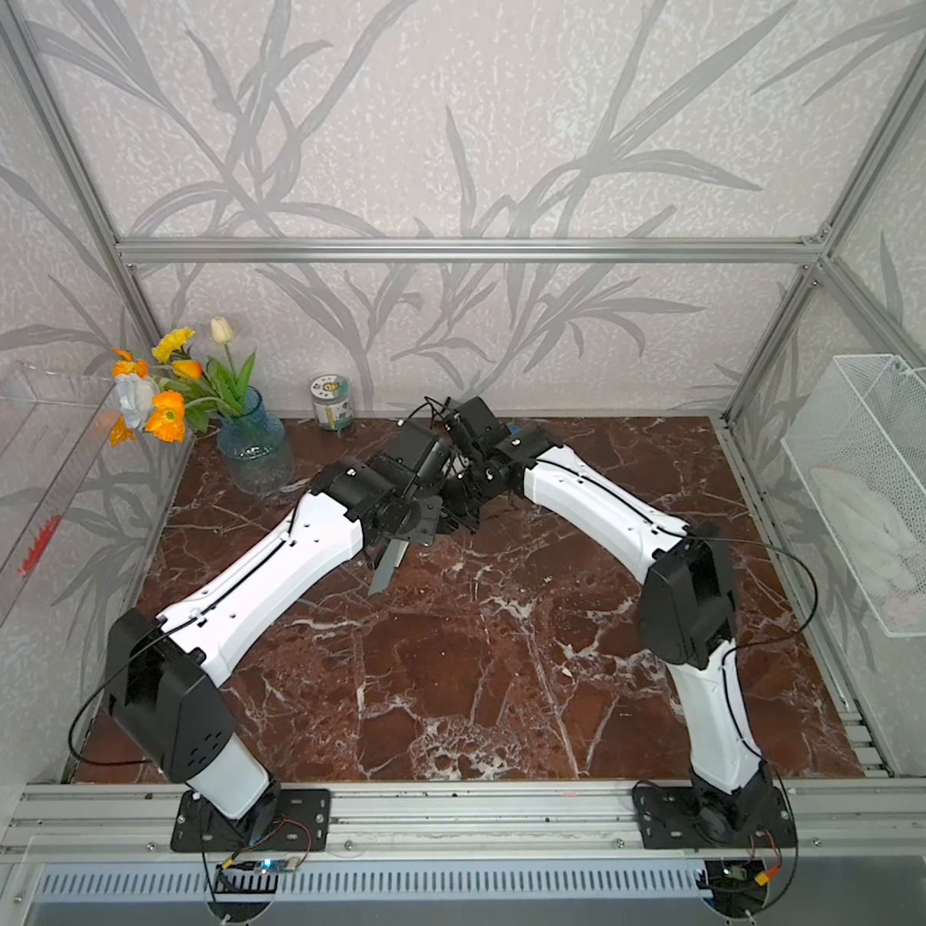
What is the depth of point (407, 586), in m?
0.97
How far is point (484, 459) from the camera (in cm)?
68.4
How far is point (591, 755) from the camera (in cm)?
80.5
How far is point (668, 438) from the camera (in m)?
1.19
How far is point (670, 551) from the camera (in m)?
0.55
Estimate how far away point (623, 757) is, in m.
0.80
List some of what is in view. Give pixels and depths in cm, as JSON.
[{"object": "small green white can", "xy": [334, 408], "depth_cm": 116.9}, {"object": "glass vase", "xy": [253, 444], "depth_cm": 102.1}]
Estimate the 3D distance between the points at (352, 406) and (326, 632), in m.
0.49
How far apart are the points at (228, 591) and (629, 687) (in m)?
0.66
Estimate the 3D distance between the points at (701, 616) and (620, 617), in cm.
39.0
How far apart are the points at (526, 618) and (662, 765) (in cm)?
27.7
